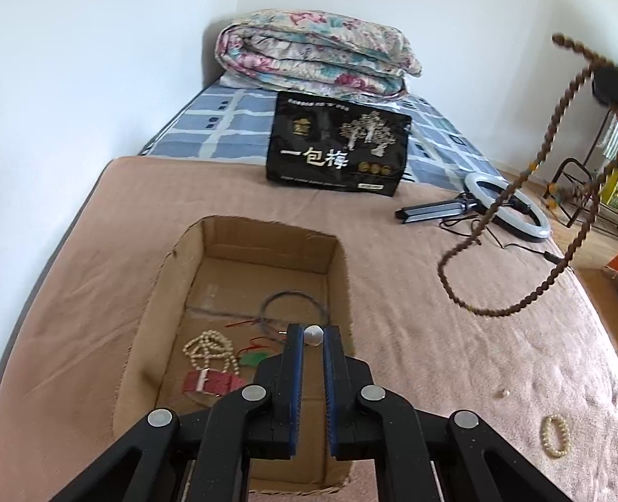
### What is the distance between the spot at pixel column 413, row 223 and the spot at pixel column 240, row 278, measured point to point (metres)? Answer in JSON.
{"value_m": 0.303}

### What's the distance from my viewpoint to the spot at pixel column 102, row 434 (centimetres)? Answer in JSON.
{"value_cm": 18.4}

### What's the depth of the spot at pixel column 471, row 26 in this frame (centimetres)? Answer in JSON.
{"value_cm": 110.3}

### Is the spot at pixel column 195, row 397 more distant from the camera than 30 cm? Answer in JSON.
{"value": false}

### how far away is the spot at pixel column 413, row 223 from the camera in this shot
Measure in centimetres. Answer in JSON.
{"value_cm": 48.6}

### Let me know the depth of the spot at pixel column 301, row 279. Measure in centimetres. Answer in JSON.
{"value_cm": 35.4}

